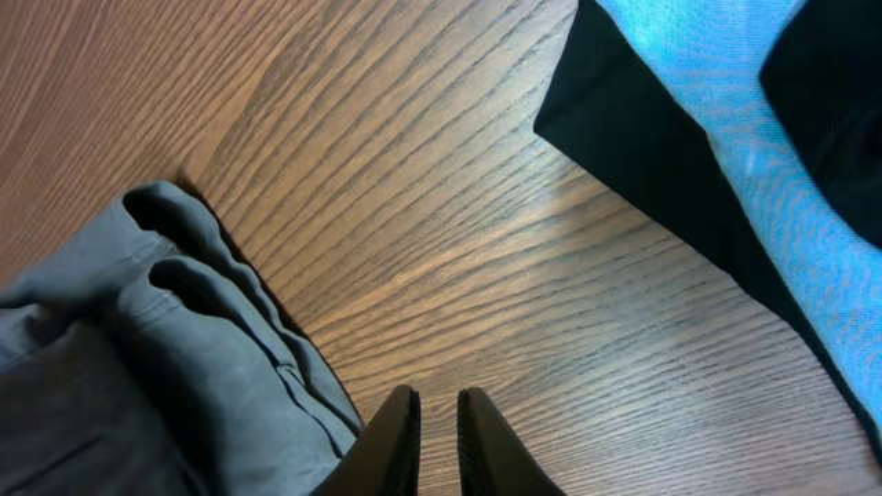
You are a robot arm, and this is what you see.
Question: Where does the grey cloth located at (x=145, y=276) sit laterally compared with the fingertips (centimeters)? Format: JSON Positive means left.
Answer: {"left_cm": 18.4}

Question: Give the along-axis distance from the fingertip plane to the grey cloth located at (x=145, y=276). In centimeters, please. Format: JSON
Answer: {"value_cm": 17.2}

